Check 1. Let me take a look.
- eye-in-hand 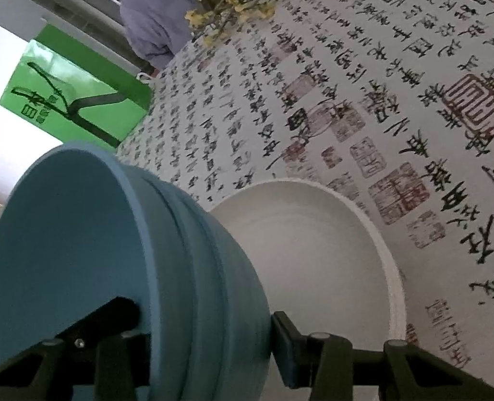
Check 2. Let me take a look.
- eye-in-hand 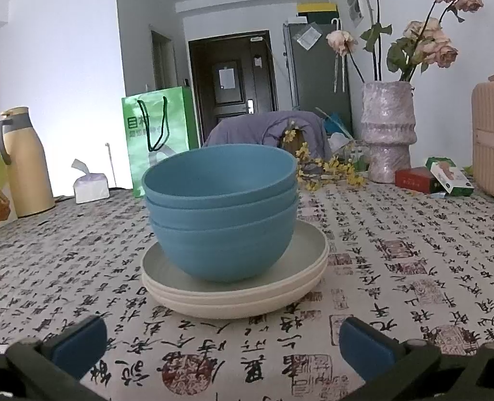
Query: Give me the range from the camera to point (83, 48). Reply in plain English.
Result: Close to 303.3 centimetres.
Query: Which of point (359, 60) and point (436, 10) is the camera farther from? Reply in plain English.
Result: Point (359, 60), it's more distant.
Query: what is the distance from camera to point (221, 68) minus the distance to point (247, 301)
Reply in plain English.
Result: 499.1 centimetres behind.
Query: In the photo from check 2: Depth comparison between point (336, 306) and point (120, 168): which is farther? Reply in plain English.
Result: Point (120, 168), I'd say.
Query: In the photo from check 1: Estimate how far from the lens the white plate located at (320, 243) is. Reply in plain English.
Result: The depth is 22.4 centimetres.
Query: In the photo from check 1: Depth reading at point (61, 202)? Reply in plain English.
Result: 16.2 centimetres or so.
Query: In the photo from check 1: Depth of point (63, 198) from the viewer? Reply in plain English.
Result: It's 16.1 centimetres away.
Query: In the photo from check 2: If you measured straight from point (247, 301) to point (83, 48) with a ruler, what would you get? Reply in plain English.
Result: ~354.5 centimetres
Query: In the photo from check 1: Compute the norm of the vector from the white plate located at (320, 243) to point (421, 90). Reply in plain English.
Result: Estimated: 14.8 centimetres.
